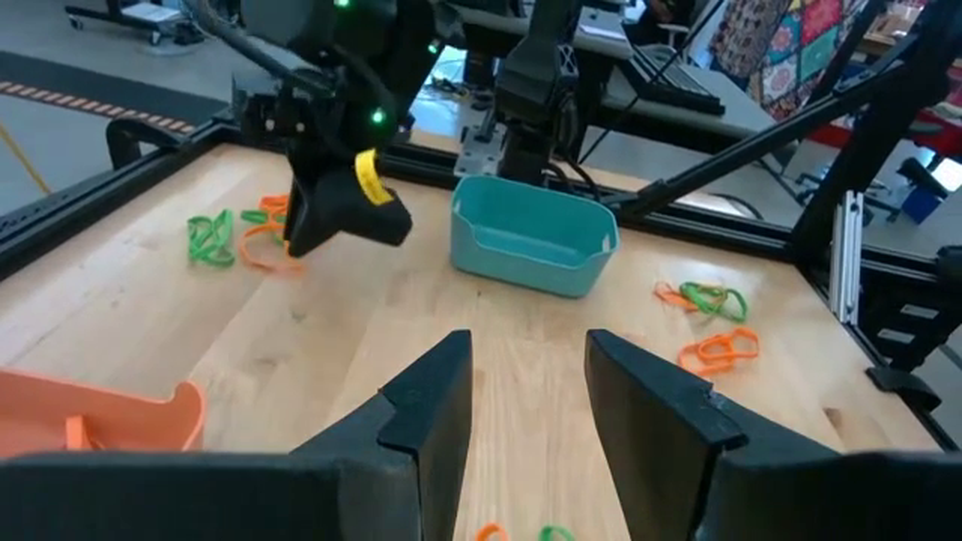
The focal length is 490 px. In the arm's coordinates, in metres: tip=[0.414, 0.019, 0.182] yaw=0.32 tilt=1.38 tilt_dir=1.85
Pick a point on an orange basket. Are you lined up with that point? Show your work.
Orange basket: pixel (62, 415)
Going straight down, the gripper lands: below the image
Offset right in the image ≈ -0.203 m
Offset up in the image ≈ 0.091 m
Image right, in the arm's axes = (cos(yaw), sin(yaw)) = (cos(0.32), sin(0.32)) = (0.949, 0.315)
Image up, in the arm's axes = (-sin(yaw), cos(yaw)) = (-0.315, 0.949)
Move = offset right × image right + offset up × image up = -0.203 × (0.949, 0.315) + 0.091 × (-0.315, 0.949) = (-0.221, 0.022) m
Goal = tip + move = (0.414, 0.019) + (-0.221, 0.022) = (0.193, 0.041) m
Length of the move = √((-0.221)² + 0.022²) = 0.222 m
Lined up (within 0.02 m)? 0.222 ≥ 0.02, so no
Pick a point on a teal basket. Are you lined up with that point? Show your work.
Teal basket: pixel (532, 233)
Going straight down, the gripper lands: below the image
Offset right in the image ≈ 0.067 m
Offset up in the image ≈ 0.375 m
Image right, in the arm's axes = (cos(yaw), sin(yaw)) = (cos(0.32), sin(0.32)) = (0.949, 0.315)
Image up, in the arm's axes = (-sin(yaw), cos(yaw)) = (-0.315, 0.949)
Move = offset right × image right + offset up × image up = 0.067 × (0.949, 0.315) + 0.375 × (-0.315, 0.949) = (-0.055, 0.377) m
Goal = tip + move = (0.414, 0.019) + (-0.055, 0.377) = (0.359, 0.396) m
Length of the move = √((-0.055)² + 0.377²) = 0.381 m
Lined up (within 0.02 m)? 0.381 ≥ 0.02, so no
